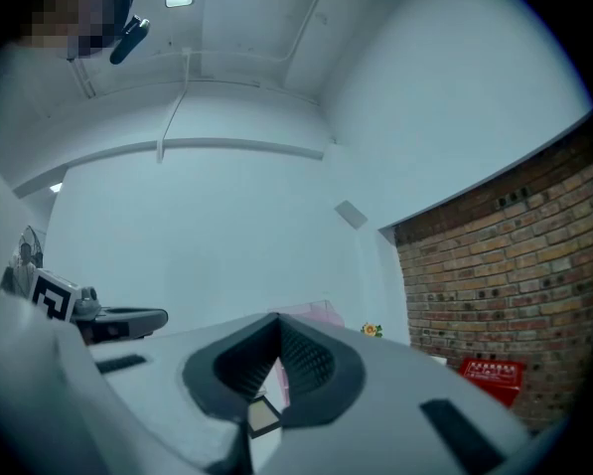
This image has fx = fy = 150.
Looking through the camera, point (x=163, y=168) is about 678 mm away.
By my estimate, point (x=243, y=130) is 895 mm from the camera.
Taking depth into account, point (x=154, y=217) and point (x=302, y=116) are 1410 mm apart.
